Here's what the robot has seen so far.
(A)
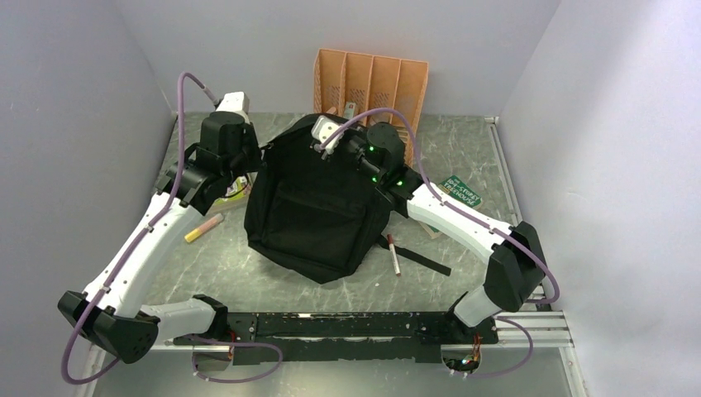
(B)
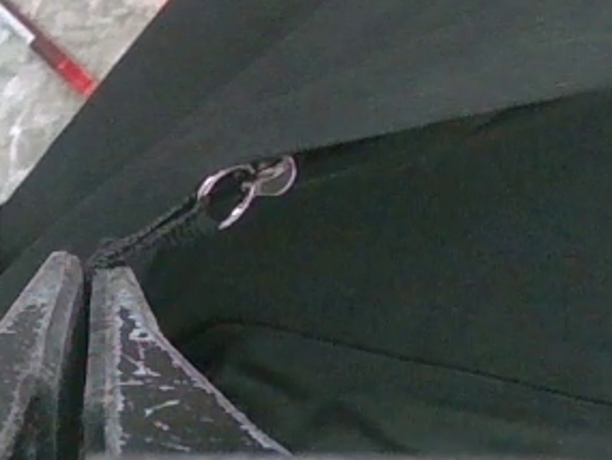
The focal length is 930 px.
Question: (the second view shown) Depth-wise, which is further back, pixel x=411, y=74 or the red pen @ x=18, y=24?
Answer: red pen @ x=18, y=24

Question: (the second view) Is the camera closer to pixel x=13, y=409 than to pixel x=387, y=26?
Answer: yes

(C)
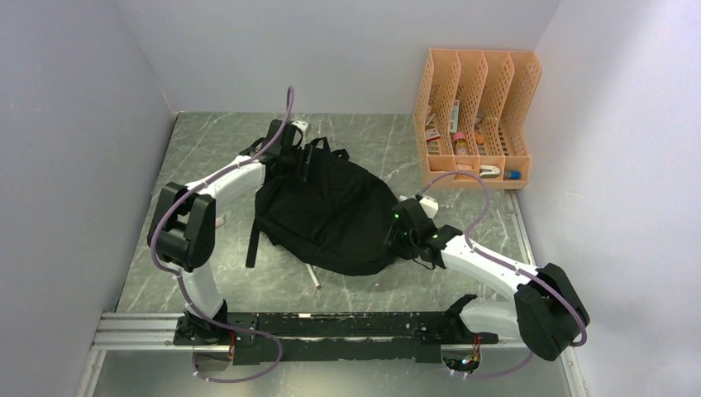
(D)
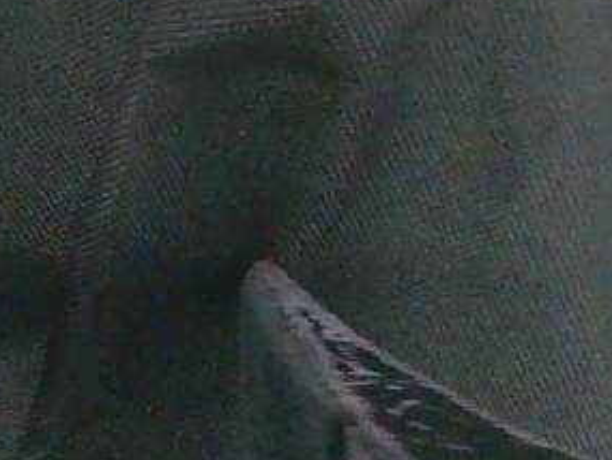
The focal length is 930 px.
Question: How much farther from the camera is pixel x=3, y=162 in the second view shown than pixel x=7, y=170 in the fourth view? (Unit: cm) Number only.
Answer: 26.9

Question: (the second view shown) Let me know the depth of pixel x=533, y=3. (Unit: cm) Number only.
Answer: 15.3

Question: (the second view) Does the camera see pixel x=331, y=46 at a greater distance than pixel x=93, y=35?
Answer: no

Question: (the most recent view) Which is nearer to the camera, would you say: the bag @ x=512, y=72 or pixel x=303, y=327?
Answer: pixel x=303, y=327

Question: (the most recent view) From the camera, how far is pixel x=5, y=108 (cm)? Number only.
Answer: 15.6

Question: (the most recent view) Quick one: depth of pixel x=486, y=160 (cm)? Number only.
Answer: 18.2

